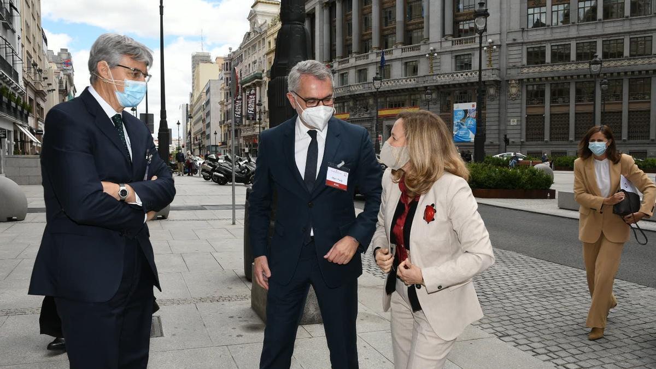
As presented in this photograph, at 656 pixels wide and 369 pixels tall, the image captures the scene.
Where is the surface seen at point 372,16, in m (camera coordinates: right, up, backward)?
(5.69, 21.52, -67.81)

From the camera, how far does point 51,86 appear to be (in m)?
75.4

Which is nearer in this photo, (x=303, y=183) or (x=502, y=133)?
(x=303, y=183)

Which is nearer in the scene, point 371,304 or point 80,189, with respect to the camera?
point 80,189

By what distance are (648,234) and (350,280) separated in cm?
1033

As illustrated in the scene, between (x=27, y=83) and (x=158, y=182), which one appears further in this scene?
(x=27, y=83)

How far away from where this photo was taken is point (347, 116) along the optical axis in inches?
2758

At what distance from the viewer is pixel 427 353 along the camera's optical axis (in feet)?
8.43

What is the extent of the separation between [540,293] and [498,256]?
8.12 feet

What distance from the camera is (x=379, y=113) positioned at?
216ft

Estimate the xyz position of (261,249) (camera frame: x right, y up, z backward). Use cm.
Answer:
(-40, -39, -316)

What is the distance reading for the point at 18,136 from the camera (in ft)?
157

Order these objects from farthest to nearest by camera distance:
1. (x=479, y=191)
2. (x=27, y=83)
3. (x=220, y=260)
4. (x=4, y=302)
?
(x=27, y=83), (x=479, y=191), (x=220, y=260), (x=4, y=302)

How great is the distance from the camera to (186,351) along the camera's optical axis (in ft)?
13.9

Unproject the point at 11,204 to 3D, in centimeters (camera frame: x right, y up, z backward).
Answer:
(-697, -43, -1169)

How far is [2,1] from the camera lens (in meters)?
39.7

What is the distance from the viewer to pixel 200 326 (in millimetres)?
4867

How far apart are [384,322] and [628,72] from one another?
54.0 m

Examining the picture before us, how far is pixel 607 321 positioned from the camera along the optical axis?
5.37 metres

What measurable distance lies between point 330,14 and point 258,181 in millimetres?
78409

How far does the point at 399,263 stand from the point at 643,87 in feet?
184

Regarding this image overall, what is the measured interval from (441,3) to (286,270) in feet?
202

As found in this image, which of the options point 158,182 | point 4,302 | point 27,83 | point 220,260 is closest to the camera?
point 158,182
